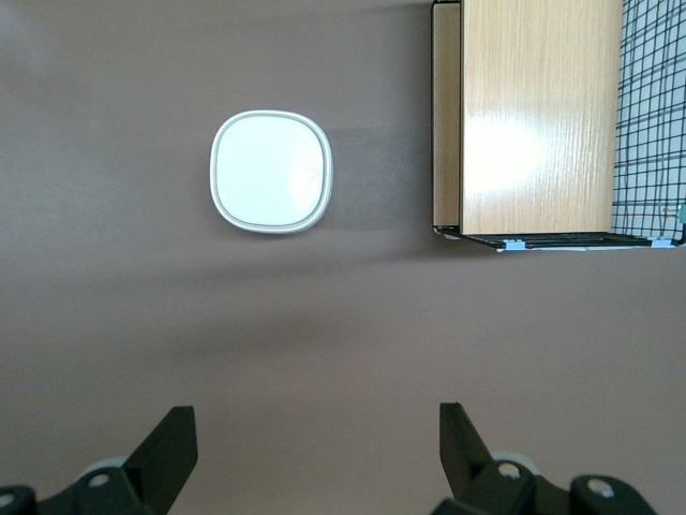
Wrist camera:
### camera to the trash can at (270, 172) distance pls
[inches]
Roughly 17.4 in.

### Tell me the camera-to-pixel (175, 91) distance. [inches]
Roughly 22.3 in.

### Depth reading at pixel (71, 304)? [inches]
Roughly 23.7 in.

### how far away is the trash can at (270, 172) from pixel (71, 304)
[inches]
Roughly 15.5 in.

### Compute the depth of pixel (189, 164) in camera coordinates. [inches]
Roughly 22.7 in.

